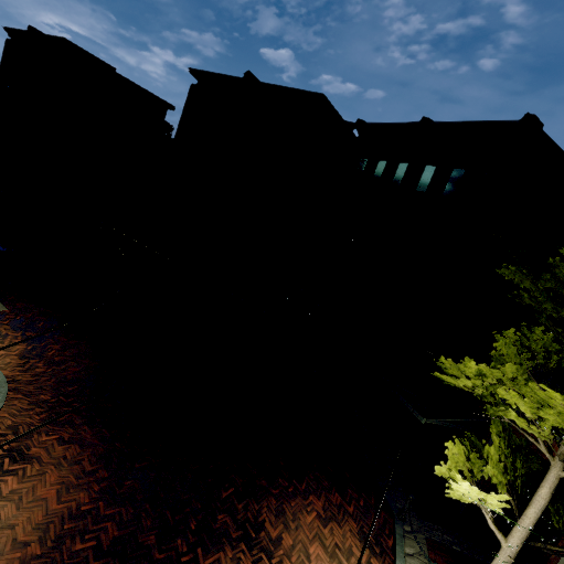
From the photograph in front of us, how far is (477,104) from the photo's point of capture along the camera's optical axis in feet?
246

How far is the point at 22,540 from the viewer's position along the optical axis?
23.3 feet

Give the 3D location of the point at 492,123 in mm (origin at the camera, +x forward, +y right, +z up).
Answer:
(15015, 8999, 6883)

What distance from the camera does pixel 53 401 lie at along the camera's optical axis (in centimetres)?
1072

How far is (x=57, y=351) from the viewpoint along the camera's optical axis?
12970mm

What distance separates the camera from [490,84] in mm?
72803

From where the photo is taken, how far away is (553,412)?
7.13 metres

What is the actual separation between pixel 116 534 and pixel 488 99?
303ft

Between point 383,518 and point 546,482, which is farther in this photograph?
point 383,518

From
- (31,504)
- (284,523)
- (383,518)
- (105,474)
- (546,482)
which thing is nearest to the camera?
(31,504)

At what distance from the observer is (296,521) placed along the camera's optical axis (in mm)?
10100

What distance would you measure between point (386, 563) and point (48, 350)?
12.7m

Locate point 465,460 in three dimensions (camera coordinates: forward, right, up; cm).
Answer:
(934, 460, -446)

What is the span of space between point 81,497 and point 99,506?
1.60 ft

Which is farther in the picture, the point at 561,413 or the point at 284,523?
the point at 284,523

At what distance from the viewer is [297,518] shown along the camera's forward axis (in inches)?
402

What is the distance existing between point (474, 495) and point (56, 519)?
29.5 ft

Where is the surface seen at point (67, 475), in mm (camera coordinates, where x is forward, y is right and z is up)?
(8716, -5218, -4639)

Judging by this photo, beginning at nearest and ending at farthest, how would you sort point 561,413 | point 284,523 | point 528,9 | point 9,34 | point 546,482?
point 561,413, point 546,482, point 284,523, point 9,34, point 528,9

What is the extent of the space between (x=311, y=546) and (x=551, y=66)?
89302mm

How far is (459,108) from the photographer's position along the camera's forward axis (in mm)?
77053

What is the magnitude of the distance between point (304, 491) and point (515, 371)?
7.27 metres

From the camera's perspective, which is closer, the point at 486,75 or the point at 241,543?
the point at 241,543
